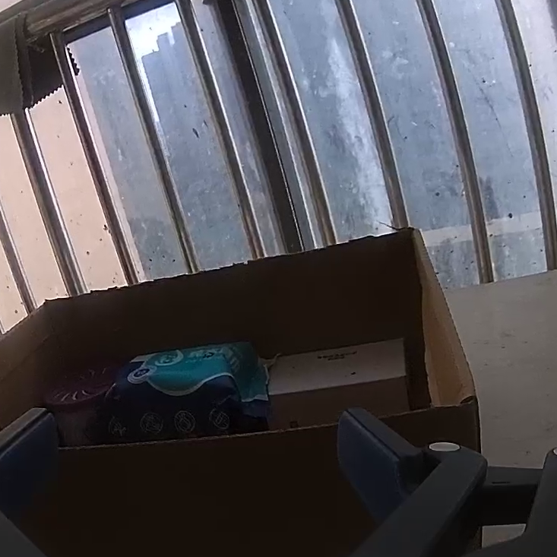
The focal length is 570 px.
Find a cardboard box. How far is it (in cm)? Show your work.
Location: (314, 386)
Endpoints: (269, 393), (406, 375)
Span in pixels = sqrt((406 - 269)**2 + (393 - 375)**2) = 138 px
True span ~ 9.0 cm
Depth = focal length * true span / span in pixels = 570 * 9.0 / 138 = 37.2 cm
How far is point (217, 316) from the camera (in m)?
0.417
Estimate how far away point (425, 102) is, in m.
0.825
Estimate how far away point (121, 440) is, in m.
0.386
